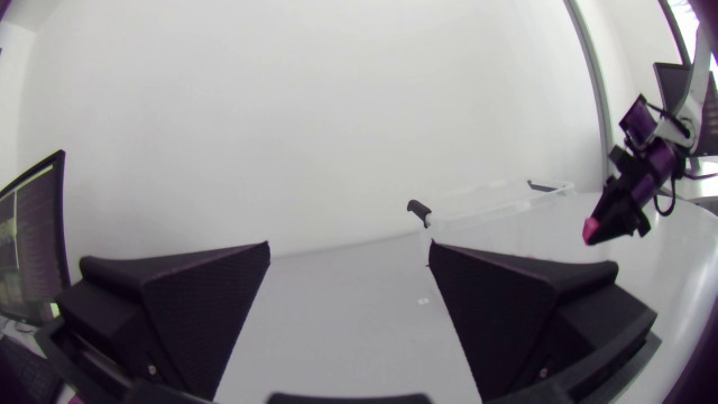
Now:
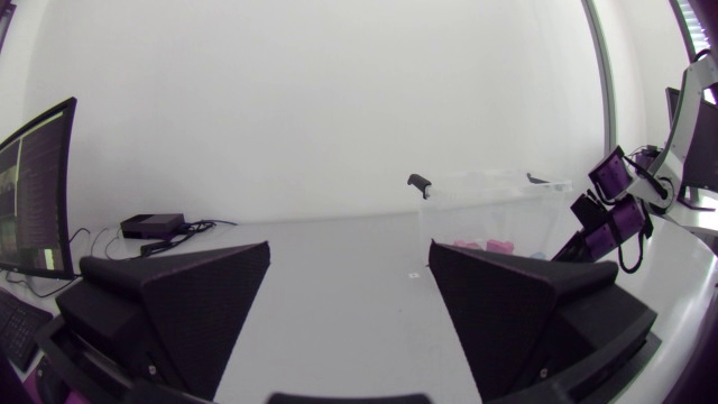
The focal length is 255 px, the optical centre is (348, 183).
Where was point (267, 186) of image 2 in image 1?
[266, 223]
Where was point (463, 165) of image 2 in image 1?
[462, 178]
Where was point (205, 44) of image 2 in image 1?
[189, 83]
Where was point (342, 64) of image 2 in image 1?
[328, 91]
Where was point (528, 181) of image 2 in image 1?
[530, 188]
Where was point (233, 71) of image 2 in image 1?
[220, 108]
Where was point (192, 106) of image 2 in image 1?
[182, 147]
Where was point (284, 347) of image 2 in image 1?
[298, 390]
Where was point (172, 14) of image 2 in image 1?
[153, 53]
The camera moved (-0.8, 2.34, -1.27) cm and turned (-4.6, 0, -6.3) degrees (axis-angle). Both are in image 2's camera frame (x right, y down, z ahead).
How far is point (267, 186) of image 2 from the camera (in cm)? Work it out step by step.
In image 1: (266, 223)
Lens distortion: small
Without the rotation = (266, 223) rotated by (4.6, 0, 6.3) degrees = (264, 193)
Shift in y = 193 − 186 = 7 px, too small to triangulate
Depth by eye ≈ 77.8 cm
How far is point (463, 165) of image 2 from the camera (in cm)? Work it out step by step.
In image 1: (462, 178)
Lens distortion: too large to triangulate
Depth by eye ≈ 81.0 cm
